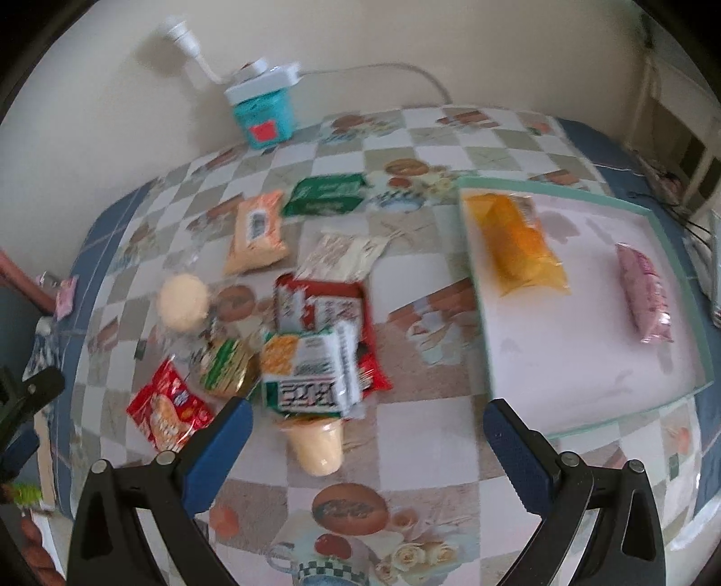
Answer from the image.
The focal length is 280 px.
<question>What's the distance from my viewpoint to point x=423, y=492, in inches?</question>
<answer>6.1</answer>
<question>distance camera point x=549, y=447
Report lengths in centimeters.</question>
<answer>6.5</answer>
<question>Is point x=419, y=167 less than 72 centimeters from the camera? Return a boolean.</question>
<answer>True</answer>
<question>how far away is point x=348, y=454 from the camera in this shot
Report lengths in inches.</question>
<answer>6.8</answer>
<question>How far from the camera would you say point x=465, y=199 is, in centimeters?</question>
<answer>22.6</answer>
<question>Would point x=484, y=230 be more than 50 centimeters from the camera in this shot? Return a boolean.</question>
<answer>False</answer>
